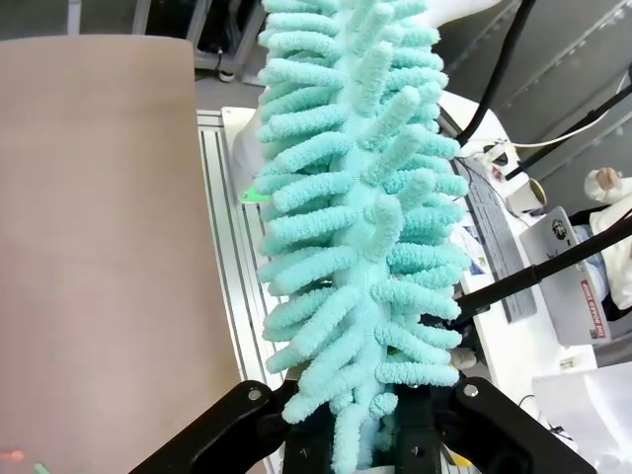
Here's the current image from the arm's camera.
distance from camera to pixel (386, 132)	4.7 inches
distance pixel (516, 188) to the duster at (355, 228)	42.0 inches
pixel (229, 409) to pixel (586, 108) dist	91.0 inches
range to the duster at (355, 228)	4.7 inches
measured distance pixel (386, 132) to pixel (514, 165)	43.8 inches
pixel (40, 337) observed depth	12.0 inches
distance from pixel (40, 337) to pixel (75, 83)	15.4 inches
